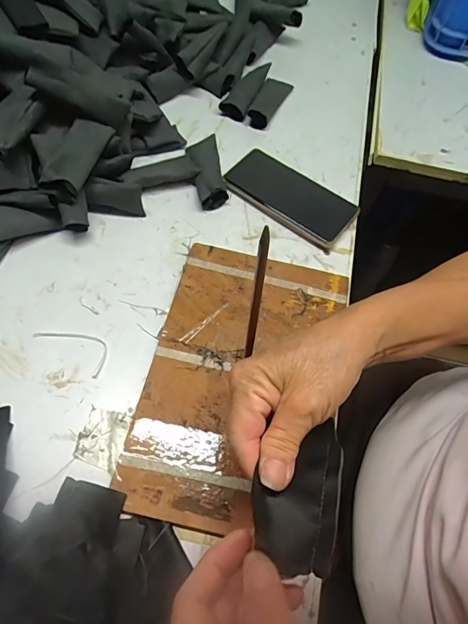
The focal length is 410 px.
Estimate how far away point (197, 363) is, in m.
0.387
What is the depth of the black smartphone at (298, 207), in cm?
50.0
